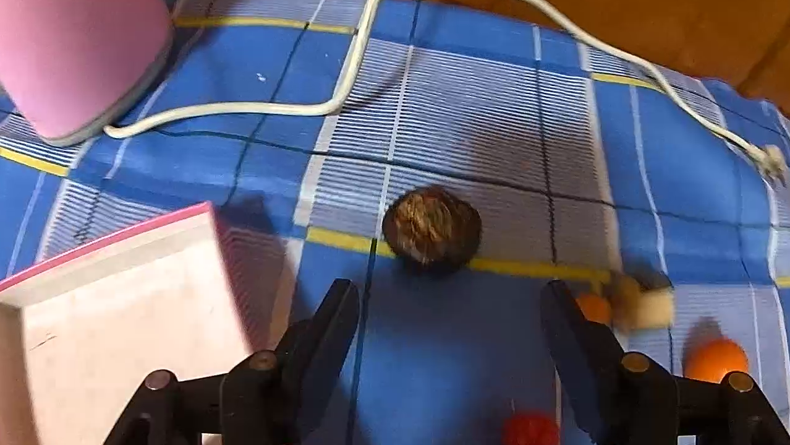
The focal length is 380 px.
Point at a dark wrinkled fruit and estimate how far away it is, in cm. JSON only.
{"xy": [431, 228], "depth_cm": 16.9}
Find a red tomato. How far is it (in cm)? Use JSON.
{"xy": [530, 436], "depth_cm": 13.0}
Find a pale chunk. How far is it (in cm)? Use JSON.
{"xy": [649, 299], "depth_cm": 16.5}
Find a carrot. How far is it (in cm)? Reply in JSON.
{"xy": [594, 307], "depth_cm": 16.9}
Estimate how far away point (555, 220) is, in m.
0.210
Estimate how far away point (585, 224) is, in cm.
21.2
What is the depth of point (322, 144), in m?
0.201
